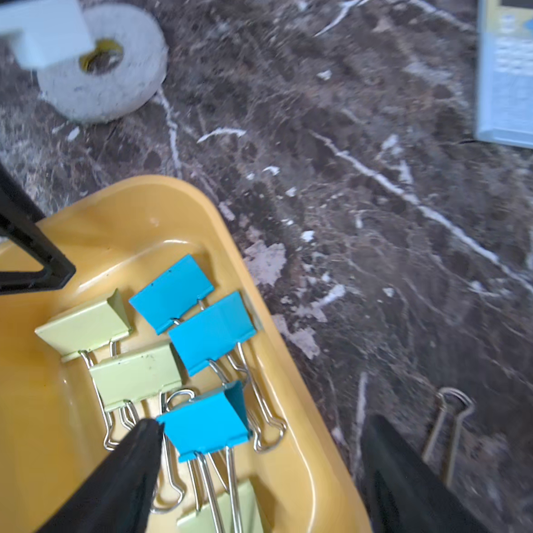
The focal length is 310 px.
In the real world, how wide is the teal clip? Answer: 0.033 meters.
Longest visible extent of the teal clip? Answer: 0.050 meters.
